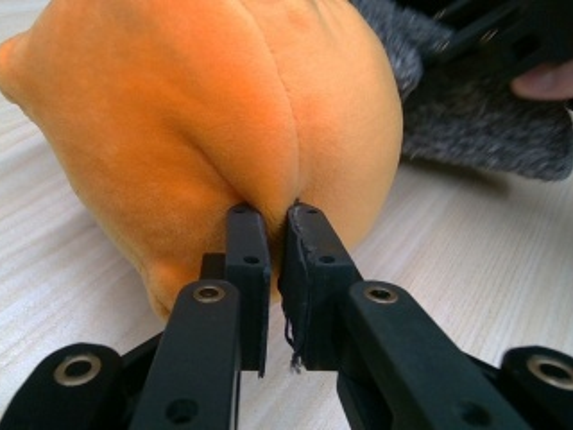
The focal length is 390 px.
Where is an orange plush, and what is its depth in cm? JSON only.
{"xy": [208, 104], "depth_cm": 9.2}
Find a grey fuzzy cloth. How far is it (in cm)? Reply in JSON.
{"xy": [473, 128], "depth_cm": 18.8}
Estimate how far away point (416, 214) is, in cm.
20.9
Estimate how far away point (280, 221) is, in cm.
10.5
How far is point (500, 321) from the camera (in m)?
0.174
